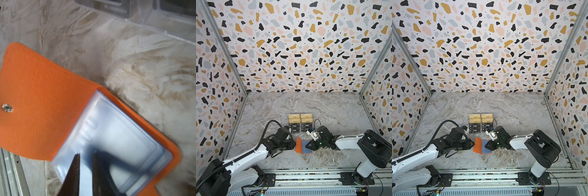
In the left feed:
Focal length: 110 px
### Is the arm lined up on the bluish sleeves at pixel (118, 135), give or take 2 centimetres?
no

